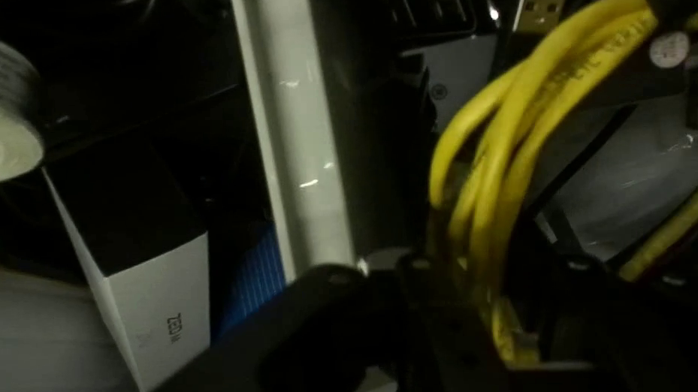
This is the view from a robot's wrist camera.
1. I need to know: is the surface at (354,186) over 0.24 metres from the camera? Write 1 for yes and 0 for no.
0
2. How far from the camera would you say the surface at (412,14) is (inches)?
About 7.1 inches.
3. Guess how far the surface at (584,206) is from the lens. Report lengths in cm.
About 23.2 centimetres.
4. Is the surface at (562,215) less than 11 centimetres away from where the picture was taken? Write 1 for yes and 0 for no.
0
